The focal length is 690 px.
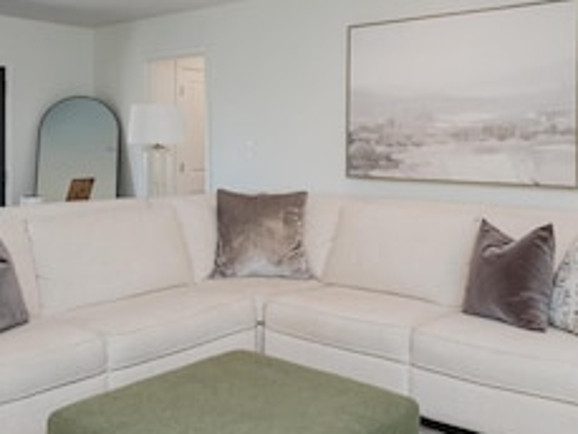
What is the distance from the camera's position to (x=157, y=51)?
5.92m

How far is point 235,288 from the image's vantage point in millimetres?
3855

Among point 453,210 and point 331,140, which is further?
point 331,140

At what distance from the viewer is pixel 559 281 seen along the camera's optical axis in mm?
2963

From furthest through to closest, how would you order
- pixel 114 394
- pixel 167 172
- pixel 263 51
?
1. pixel 167 172
2. pixel 263 51
3. pixel 114 394

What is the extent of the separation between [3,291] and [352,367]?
5.19ft

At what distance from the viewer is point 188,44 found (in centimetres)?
563

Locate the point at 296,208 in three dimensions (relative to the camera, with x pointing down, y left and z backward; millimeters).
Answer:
(-60, -57, -4233)

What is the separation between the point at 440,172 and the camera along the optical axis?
13.6 ft

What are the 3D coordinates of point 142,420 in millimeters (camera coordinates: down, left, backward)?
(630, 450, -2188)

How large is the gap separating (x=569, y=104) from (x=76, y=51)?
182 inches

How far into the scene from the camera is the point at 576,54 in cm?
350

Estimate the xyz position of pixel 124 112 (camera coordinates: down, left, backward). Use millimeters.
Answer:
(-974, 1494, -6367)

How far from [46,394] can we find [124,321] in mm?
492

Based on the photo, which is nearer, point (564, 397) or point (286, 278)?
point (564, 397)

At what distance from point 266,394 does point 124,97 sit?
4486mm

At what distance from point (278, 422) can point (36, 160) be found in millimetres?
4794

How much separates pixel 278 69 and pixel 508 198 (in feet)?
6.49

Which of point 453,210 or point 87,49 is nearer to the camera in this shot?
point 453,210

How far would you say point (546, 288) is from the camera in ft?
9.73

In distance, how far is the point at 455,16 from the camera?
3987 mm

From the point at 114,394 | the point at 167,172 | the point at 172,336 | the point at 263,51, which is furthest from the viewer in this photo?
the point at 167,172

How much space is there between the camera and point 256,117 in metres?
5.16
